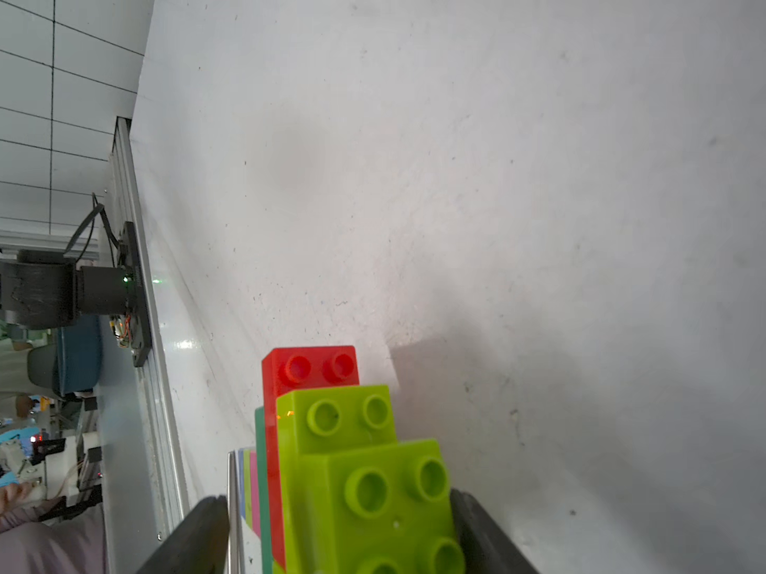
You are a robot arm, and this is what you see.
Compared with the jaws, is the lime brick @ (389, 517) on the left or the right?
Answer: right
